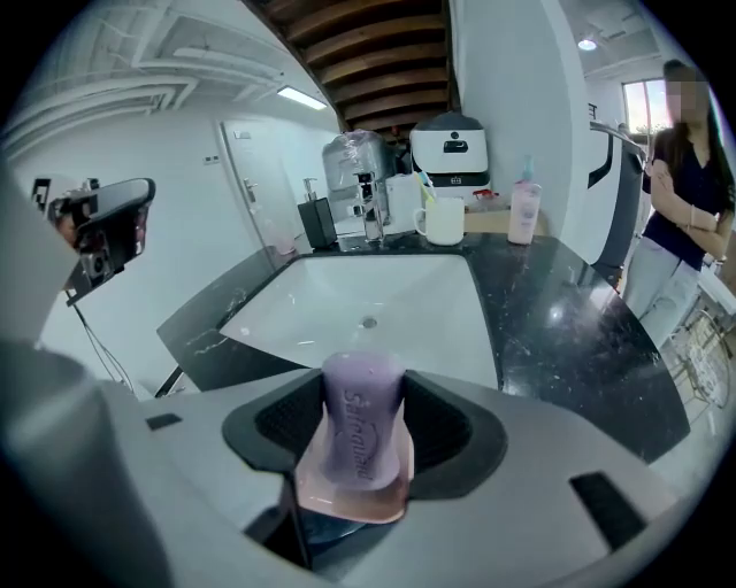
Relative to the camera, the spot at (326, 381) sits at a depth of 3 inches.
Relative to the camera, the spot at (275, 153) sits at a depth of 85 inches.
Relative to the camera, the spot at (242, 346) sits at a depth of 8 inches.
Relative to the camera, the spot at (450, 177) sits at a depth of 39 inches.
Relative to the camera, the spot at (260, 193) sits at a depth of 80 inches.
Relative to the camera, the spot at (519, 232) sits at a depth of 12 inches.
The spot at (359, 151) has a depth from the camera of 43 inches.
